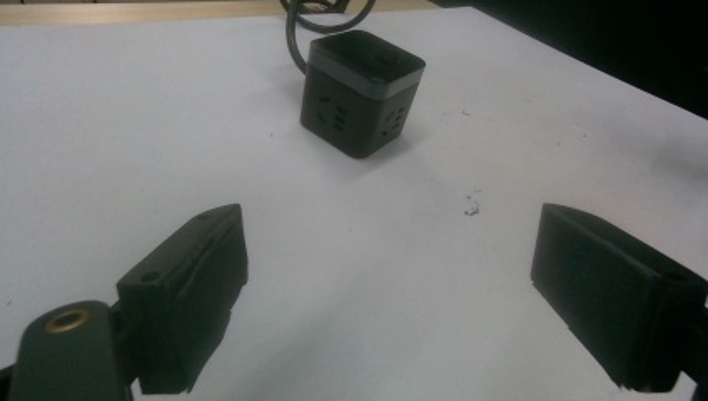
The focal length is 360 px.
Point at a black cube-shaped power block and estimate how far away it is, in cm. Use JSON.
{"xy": [364, 72], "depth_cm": 20.7}
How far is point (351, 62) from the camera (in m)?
0.210
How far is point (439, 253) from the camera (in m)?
0.199
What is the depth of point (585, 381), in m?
0.165
